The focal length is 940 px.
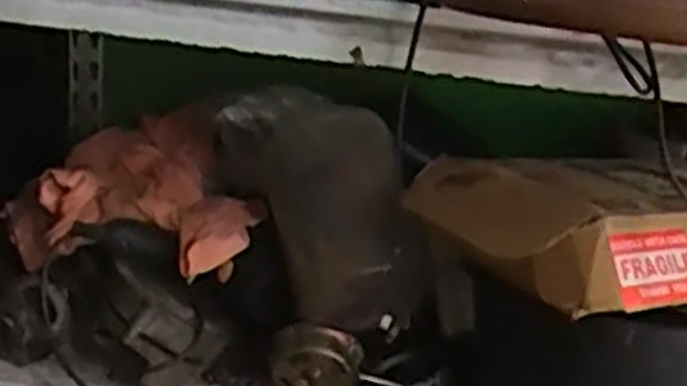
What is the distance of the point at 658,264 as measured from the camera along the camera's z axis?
2.134ft

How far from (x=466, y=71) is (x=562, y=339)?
222 mm

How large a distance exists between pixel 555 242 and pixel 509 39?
0.16 meters

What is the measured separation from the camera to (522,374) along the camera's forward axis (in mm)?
770

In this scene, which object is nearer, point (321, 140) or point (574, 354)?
point (574, 354)

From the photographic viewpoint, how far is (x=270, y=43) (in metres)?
0.72

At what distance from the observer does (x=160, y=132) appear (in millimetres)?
1083

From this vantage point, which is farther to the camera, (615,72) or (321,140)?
(321,140)

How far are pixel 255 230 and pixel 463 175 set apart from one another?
232 mm

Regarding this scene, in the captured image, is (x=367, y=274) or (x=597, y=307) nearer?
(x=597, y=307)

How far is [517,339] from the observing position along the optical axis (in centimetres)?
75.7

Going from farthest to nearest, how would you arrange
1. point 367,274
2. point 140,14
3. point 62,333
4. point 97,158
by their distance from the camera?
1. point 97,158
2. point 62,333
3. point 367,274
4. point 140,14

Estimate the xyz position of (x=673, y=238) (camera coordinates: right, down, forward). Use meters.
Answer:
(0.236, 0.032, 0.665)

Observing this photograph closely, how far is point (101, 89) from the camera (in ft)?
3.92

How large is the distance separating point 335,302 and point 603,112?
372 mm

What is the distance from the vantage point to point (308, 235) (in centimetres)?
90.6

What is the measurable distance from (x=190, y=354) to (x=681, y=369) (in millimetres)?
426

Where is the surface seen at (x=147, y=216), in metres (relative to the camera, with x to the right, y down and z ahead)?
(-0.190, 0.023, 0.920)

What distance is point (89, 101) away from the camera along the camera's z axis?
120.6cm

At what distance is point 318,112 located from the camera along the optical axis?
2.968 ft

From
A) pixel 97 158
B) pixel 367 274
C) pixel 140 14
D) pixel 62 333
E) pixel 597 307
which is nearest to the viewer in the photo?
pixel 597 307

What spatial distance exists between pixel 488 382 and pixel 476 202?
176 mm

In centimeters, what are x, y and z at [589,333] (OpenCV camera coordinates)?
(18.7, 10.7, 70.8)
